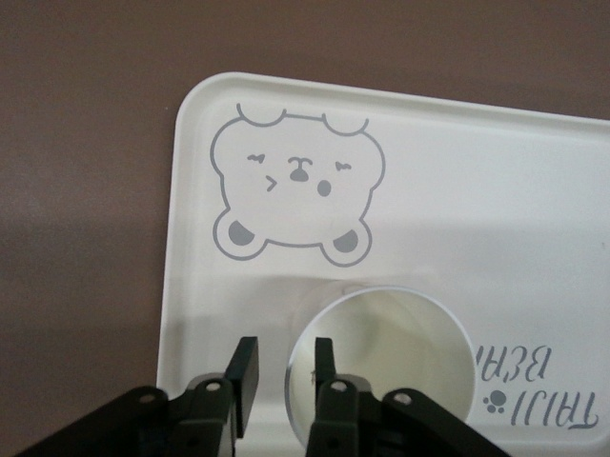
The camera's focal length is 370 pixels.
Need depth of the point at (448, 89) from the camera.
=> 23.3 centimetres
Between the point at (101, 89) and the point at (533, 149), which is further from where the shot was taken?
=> the point at (533, 149)
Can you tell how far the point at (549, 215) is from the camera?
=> 24.0 centimetres
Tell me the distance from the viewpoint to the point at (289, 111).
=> 21.7 centimetres
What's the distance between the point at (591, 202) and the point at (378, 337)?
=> 17.1 centimetres
